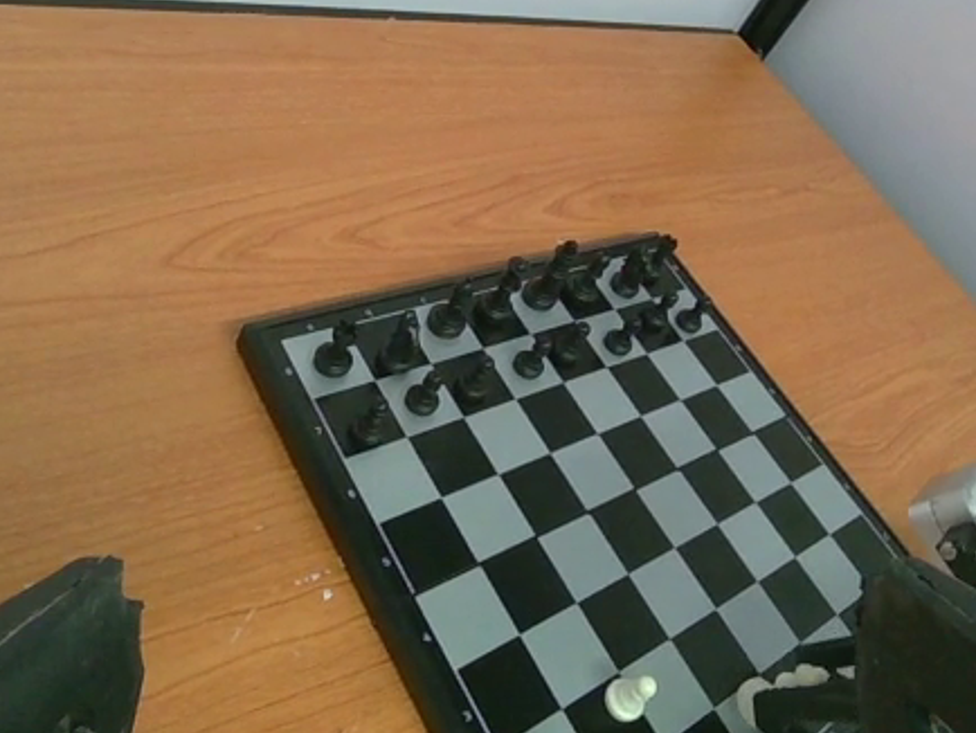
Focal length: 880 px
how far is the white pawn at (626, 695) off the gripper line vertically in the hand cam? 21.3 cm down
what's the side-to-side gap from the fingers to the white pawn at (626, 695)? 5.1 cm to the right
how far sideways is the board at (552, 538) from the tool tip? 2.4 cm to the right
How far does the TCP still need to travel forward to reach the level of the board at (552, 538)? Approx. 23.5 cm
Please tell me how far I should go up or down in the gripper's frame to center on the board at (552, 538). 18.7 cm down
